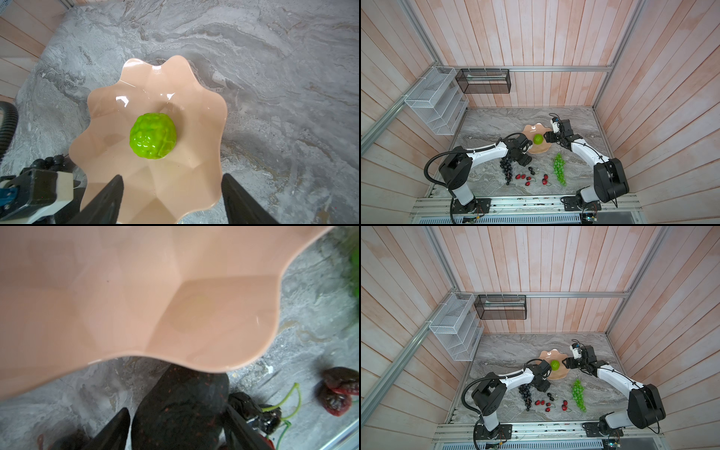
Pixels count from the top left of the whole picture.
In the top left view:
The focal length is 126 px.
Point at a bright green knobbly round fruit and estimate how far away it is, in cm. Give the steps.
Pixel: (152, 136)
Edges: (129, 136), (177, 136)
Span in pixels = 177 - 129 = 48 px
Real span ≈ 6.9 cm
Distance = focal length × real span / span in pixels = 126 × 6.9 / 48 = 18.1 cm
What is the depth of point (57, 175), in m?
0.141
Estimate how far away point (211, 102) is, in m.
0.170
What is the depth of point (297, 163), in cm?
16.9
